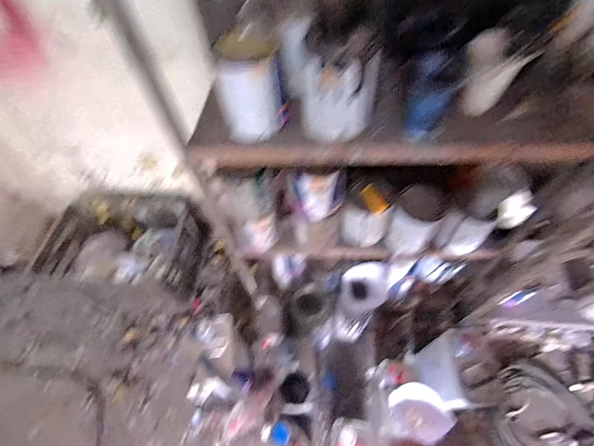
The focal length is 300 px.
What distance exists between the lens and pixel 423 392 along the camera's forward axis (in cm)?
73.3

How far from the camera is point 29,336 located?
1221mm

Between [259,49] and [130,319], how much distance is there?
1082 mm

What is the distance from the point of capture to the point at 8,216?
51.55 inches

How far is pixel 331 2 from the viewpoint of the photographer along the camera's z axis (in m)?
0.374

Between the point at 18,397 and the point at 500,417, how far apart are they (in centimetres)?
168.1

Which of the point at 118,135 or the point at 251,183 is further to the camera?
the point at 118,135

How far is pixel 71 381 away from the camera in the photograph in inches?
41.00

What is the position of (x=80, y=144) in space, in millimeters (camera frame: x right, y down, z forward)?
(-747, -273, 1053)

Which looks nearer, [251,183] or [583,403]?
[251,183]

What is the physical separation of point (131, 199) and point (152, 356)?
0.597 meters

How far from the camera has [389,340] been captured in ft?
3.494

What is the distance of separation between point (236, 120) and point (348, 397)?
93.5 cm

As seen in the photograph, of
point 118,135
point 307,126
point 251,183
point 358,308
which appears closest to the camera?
point 307,126

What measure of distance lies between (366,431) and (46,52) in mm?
1270

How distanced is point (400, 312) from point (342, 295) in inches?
14.29

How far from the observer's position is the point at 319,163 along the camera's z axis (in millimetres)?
508

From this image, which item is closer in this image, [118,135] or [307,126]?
[307,126]

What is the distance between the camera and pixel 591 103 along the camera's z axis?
1.821 feet

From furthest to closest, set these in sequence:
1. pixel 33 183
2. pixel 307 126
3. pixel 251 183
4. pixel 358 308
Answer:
pixel 33 183 → pixel 358 308 → pixel 251 183 → pixel 307 126

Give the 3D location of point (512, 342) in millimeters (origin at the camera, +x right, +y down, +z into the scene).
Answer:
(729, 405, 1031)

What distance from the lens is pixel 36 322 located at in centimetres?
124.7

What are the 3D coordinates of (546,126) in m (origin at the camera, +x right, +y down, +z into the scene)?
(0.504, -0.195, 0.616)
